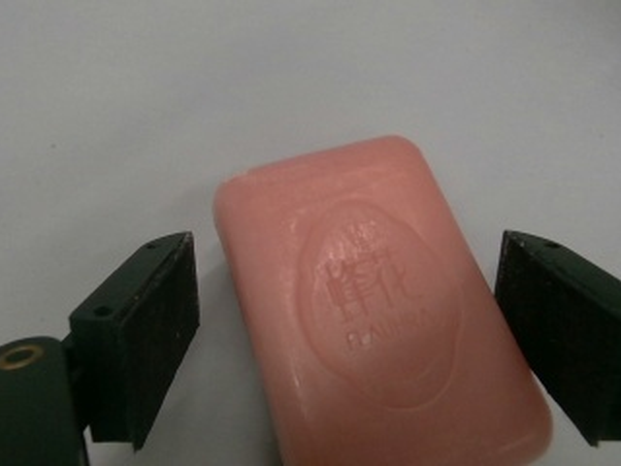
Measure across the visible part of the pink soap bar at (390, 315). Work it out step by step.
Real size ≈ 5.0 cm
Edges: (257, 353), (488, 288)
Size in the image = √((488 - 257)² + (353 - 288)²) = 240 px
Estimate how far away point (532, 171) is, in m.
0.134
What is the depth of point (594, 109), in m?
0.145
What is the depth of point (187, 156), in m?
0.127
